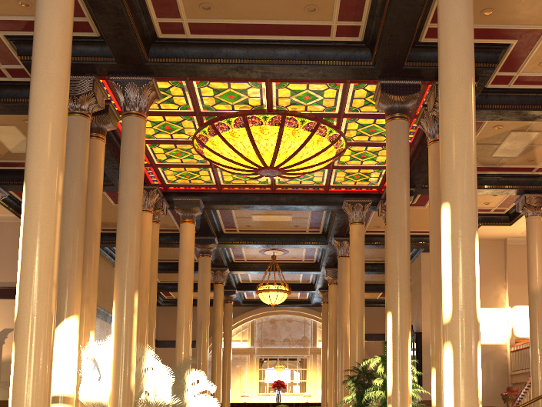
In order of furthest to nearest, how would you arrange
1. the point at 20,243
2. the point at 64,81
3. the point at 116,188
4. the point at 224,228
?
the point at 224,228 > the point at 116,188 > the point at 64,81 > the point at 20,243

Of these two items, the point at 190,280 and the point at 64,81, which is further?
the point at 190,280

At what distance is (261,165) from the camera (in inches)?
511

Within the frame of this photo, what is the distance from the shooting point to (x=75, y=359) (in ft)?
30.9

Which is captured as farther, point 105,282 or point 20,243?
point 105,282

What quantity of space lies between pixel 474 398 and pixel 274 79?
663 centimetres

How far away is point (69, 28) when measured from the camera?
7023 mm

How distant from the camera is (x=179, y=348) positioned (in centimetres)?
1483

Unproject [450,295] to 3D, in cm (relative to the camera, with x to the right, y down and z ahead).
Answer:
(168, 84, 606)

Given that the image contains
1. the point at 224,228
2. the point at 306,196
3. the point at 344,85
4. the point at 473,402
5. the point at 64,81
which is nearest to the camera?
the point at 473,402

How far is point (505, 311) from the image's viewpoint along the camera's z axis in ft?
65.6

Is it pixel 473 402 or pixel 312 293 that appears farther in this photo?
pixel 312 293

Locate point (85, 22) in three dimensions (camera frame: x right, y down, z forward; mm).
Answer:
(-2504, -2363, 9737)

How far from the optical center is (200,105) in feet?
39.3

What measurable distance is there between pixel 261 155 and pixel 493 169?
17.6 ft

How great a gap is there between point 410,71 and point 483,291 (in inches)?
472

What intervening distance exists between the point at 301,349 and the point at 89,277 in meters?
21.4

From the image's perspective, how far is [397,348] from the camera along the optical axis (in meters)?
9.22

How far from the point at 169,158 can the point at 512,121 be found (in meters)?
6.75

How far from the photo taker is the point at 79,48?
10.1 metres

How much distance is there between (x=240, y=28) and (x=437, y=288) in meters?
4.80

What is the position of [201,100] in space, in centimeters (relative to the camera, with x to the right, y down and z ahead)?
(-118, -168, 1178)

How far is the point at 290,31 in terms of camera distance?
9.78 metres
